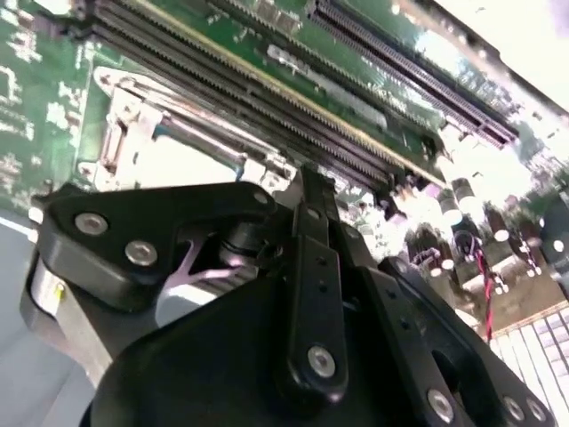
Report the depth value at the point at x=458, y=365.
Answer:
about 9.1 centimetres
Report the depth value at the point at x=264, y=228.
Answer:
about 10.7 centimetres
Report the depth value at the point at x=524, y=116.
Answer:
about 13.3 centimetres
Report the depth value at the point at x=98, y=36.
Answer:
about 12.8 centimetres
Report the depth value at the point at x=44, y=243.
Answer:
about 6.9 centimetres
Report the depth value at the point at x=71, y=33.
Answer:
about 11.9 centimetres
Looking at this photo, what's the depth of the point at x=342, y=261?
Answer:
about 10.7 centimetres
